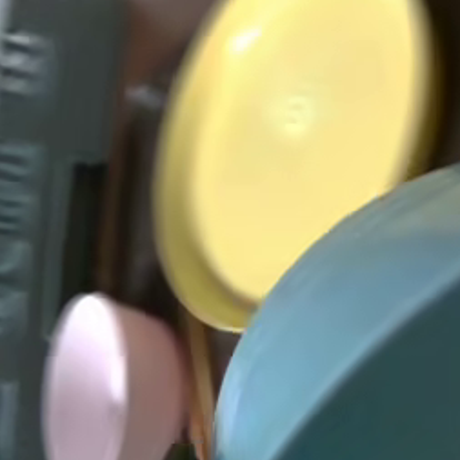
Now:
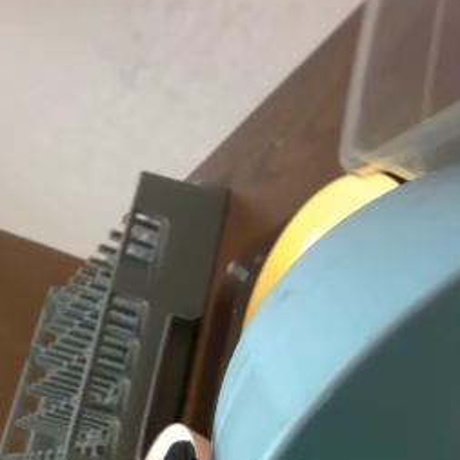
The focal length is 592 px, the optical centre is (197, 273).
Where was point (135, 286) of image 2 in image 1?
[20, 128]
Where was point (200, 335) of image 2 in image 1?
[107, 182]
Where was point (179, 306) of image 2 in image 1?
[77, 149]
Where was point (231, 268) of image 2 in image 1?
[136, 94]
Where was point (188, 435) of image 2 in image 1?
[109, 306]
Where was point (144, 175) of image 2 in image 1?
out of view
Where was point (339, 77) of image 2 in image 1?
out of view
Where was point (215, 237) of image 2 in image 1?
[112, 59]
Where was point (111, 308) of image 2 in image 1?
out of view
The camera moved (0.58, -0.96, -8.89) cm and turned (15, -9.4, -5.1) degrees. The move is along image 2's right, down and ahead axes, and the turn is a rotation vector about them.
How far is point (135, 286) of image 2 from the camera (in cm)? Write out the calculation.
Match in image 1: (20, 128)
Lens distortion: small
Corrected for the turn = (20, 128) rotated by (-15, 9.4, 5.1) degrees = (132, 278)
Disparity in y = 278 − 286 = -8 px, too small to triangulate
Estimated depth ≈ 59.4 cm
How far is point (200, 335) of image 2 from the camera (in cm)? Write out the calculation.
Match in image 1: (107, 182)
Lens distortion: small
Corrected for the turn = (107, 182) rotated by (-15, 9.4, 5.1) degrees = (207, 335)
Disparity in x = 207 − 200 = 7 px, too small to triangulate
Estimated depth ≈ 59.6 cm
